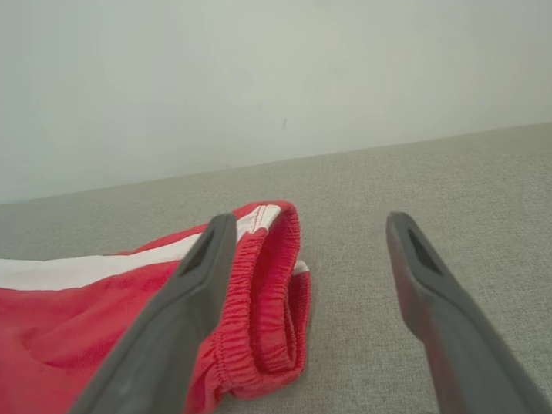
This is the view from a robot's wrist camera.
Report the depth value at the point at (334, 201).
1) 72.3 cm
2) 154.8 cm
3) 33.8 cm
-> 3
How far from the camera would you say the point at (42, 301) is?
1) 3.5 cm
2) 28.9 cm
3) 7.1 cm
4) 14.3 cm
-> 2
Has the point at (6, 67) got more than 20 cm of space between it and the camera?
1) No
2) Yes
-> 2
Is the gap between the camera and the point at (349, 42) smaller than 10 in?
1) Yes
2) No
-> 2
